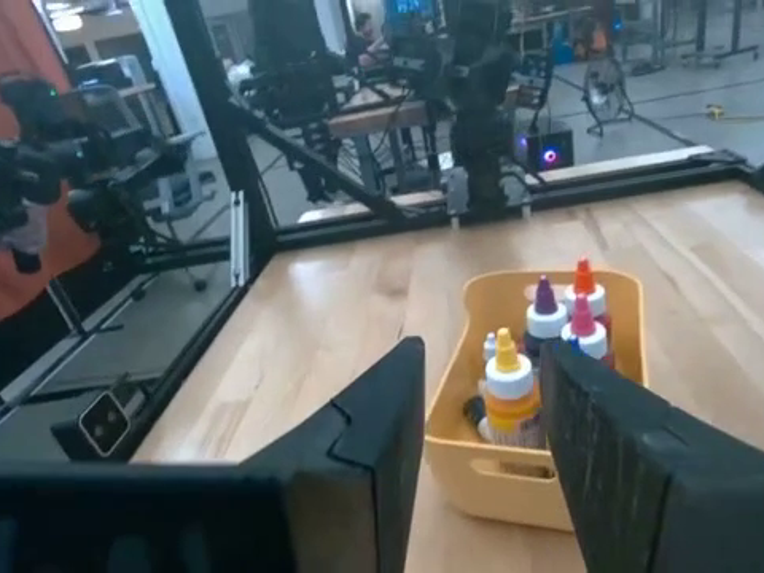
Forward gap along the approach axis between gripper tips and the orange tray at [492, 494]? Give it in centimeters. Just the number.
14.3
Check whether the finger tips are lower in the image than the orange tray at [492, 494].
no
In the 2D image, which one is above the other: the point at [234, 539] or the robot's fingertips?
the robot's fingertips
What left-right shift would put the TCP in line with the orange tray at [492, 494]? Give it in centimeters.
right by 2.4
